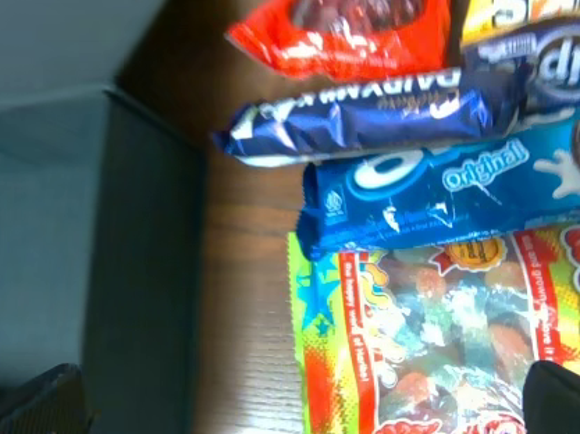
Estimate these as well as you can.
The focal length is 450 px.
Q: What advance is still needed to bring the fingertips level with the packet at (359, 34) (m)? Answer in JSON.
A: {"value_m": 0.164}
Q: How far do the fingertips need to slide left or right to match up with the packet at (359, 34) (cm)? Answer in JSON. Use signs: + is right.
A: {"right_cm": 2.9}
